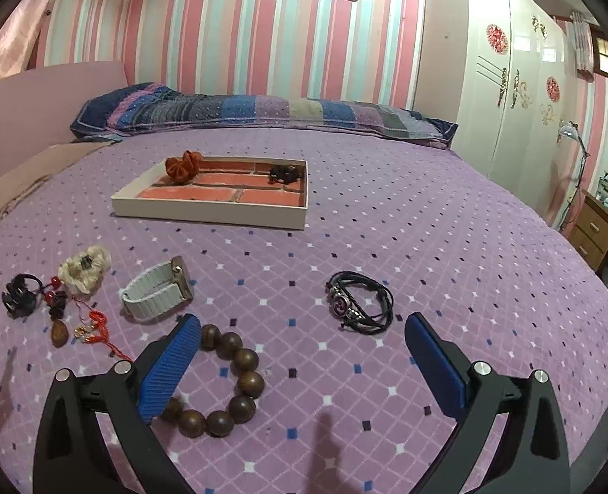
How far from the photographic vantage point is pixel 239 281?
0.25 metres

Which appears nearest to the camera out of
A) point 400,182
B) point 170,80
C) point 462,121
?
point 400,182

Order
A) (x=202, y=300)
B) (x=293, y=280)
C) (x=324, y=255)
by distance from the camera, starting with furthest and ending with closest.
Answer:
1. (x=324, y=255)
2. (x=293, y=280)
3. (x=202, y=300)

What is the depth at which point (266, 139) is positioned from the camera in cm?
81.4

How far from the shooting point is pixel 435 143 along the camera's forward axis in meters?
1.18

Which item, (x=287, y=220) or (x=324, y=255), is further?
(x=287, y=220)

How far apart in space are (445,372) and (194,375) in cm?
17.0

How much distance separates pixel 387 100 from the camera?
156.0 cm

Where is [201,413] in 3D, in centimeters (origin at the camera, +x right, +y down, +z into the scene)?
(-7.1, 11.7, 13.5)

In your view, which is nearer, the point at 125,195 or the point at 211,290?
the point at 211,290

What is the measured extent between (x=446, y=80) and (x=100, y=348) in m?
1.84

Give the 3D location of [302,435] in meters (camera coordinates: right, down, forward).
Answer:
(-0.001, 0.128, 0.134)

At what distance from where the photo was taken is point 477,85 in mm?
964

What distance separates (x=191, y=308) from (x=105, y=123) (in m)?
1.40

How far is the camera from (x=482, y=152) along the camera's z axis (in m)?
1.21

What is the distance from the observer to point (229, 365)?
172 mm

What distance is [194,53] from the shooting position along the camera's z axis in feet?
4.03

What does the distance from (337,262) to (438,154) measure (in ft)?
3.66

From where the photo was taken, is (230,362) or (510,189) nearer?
(230,362)

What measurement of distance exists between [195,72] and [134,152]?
114.9 centimetres

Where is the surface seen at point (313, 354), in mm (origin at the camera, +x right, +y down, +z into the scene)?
(8, 87, 189)

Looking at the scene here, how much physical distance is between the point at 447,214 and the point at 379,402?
1.415 feet

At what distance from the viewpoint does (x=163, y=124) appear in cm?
95.4
